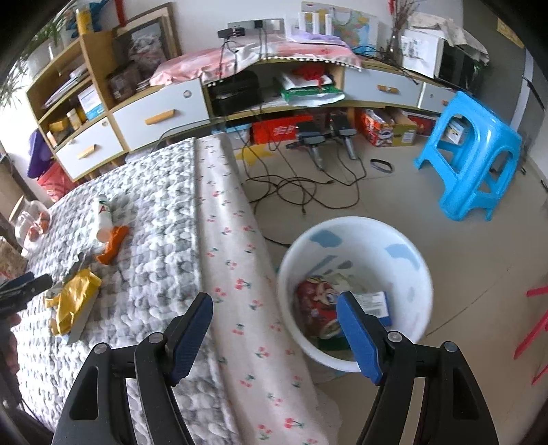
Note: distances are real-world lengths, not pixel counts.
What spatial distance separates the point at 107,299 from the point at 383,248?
1.285 feet

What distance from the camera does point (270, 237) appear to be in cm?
63.1

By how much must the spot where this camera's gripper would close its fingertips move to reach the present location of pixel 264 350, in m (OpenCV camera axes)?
(-0.011, 0.066, 0.050)

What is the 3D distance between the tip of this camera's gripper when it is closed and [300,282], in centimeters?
17.3

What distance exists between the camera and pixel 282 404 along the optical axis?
149 mm

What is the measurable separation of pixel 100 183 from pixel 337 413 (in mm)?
685

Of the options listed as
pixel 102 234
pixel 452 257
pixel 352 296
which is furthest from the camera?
pixel 452 257

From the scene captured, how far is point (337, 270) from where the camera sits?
1.213ft

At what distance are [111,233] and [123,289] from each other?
0.317 feet

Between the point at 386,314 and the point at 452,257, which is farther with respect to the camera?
the point at 452,257

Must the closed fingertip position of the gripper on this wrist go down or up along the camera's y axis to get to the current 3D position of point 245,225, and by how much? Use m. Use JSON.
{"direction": "up", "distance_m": 0.056}

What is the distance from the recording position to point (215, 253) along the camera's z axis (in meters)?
0.248

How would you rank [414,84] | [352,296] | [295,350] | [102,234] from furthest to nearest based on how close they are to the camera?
1. [414,84]
2. [102,234]
3. [295,350]
4. [352,296]

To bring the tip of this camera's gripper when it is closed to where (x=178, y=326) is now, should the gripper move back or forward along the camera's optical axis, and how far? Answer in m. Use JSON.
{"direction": "back", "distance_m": 0.051}

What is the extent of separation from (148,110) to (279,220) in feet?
2.113

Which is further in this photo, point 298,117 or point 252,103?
point 298,117

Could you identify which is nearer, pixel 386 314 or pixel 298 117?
pixel 386 314

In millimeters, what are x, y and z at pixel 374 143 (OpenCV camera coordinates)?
(478, -471, 859)

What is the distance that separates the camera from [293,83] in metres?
0.680

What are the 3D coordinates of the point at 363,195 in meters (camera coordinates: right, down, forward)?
(0.318, -0.161, 0.700)

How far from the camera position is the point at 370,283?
0.347 m

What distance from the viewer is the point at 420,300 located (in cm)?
20.6

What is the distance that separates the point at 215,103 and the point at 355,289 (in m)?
0.775

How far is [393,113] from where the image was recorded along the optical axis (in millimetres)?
846

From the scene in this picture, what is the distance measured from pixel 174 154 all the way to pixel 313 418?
0.473 m

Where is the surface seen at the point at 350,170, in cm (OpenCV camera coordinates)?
(30.1, -28.3, 77.7)

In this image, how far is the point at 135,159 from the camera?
0.726 m
